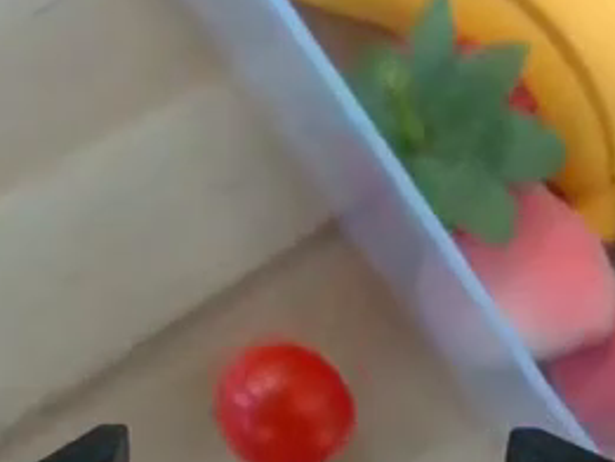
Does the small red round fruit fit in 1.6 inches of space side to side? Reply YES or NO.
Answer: YES
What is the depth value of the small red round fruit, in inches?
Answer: 5.6
